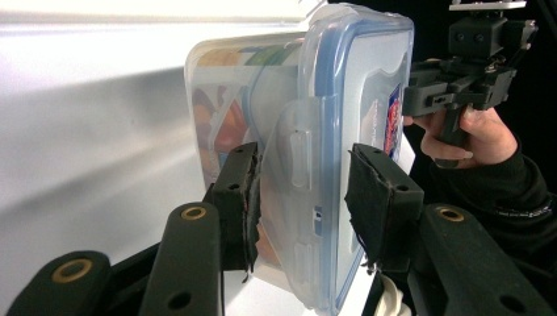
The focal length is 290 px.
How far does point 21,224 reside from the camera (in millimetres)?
113

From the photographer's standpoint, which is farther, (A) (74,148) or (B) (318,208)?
(A) (74,148)

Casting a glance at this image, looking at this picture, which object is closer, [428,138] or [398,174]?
[398,174]

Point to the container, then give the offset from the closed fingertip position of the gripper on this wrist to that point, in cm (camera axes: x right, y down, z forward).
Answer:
(355, 84), offset (2.6, -4.1, 1.7)

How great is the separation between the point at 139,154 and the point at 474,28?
11.29 inches

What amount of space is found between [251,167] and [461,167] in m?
0.310

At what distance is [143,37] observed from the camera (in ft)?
0.629

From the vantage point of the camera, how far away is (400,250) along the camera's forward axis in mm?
79

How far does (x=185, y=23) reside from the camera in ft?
0.724

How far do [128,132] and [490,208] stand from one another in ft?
1.239

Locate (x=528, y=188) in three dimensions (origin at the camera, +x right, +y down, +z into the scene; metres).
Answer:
(0.272, 0.033, 0.307)

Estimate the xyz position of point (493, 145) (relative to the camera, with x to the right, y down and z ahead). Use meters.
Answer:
(0.206, -0.012, 0.272)

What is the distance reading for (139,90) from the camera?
17.4cm

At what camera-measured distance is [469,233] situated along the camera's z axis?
0.209ft

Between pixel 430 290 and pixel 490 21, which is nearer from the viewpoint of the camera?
pixel 430 290

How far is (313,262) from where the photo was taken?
0.113 metres

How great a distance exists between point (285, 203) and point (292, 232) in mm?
13

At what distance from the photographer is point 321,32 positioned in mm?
92
